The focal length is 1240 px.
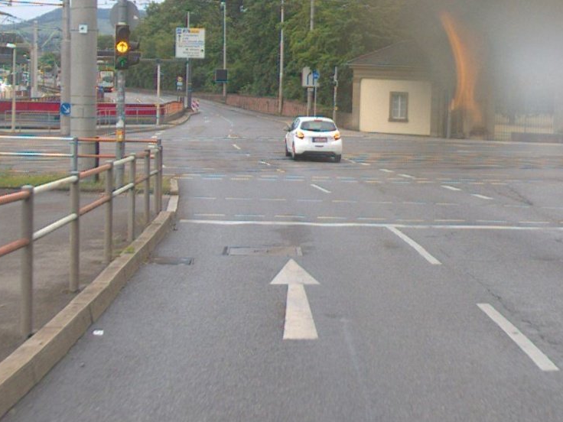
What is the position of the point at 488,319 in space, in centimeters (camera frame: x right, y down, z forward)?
(175, 87, 1042)

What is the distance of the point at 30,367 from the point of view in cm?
757

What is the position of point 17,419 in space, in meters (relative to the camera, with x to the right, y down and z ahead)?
(-1.41, 1.06, 6.88)

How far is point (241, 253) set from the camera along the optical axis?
50.0 feet

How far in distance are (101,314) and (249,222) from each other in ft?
32.2

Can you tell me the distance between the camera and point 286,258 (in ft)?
48.4

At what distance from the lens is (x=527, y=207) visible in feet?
83.9

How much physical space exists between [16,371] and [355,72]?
7057cm

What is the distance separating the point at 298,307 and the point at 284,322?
1.95 ft

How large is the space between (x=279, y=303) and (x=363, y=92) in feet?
219

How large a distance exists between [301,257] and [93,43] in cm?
1128

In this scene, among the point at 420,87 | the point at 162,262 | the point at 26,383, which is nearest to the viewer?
the point at 26,383

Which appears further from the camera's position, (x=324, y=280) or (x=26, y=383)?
(x=324, y=280)

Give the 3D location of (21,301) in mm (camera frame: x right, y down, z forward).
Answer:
(-2131, 700, 10447)

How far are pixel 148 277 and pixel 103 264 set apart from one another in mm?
484

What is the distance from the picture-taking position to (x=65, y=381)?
7.98 m

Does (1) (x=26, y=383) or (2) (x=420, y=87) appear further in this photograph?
(2) (x=420, y=87)

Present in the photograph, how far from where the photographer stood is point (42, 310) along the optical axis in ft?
32.8

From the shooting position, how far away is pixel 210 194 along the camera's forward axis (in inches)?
1054

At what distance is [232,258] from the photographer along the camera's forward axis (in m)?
14.6

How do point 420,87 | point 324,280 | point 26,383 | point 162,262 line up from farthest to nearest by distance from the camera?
point 420,87
point 162,262
point 324,280
point 26,383

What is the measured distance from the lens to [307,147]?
41.8 m

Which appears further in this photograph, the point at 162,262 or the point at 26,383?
the point at 162,262
